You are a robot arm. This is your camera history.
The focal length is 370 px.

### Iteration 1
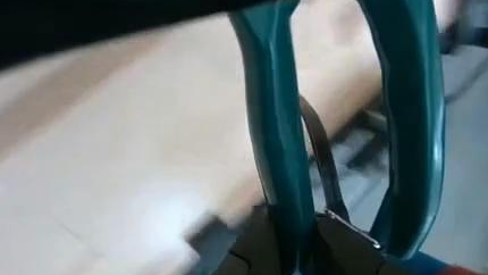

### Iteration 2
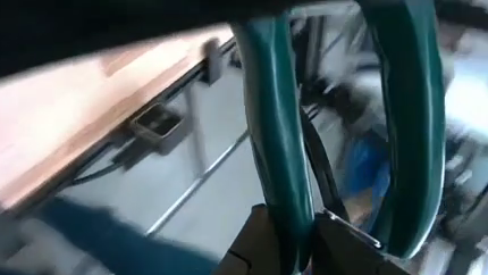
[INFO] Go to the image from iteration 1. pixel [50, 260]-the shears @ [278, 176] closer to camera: The shears @ [278, 176]
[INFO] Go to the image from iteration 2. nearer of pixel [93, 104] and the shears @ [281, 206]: The shears @ [281, 206]
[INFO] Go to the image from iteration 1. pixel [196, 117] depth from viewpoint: 19.5 cm
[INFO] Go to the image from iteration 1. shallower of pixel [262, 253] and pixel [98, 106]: Pixel [262, 253]
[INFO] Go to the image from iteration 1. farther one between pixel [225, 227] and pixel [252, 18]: Pixel [225, 227]
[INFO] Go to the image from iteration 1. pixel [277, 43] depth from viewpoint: 7.8 cm
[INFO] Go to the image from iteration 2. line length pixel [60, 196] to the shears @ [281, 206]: 33.3 cm
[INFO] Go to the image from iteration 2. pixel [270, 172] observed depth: 8.6 cm
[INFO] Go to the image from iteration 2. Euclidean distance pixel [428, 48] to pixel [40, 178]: 34.4 cm
